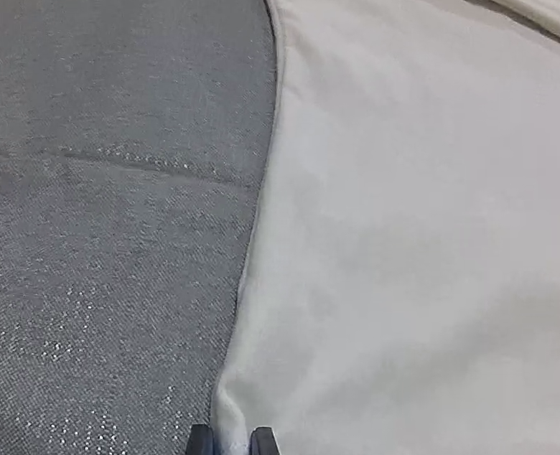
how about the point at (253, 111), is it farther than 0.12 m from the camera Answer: yes
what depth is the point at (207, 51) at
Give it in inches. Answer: 10.2
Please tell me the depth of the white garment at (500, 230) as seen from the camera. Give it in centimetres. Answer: 23.8
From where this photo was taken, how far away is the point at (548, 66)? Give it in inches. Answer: 12.9
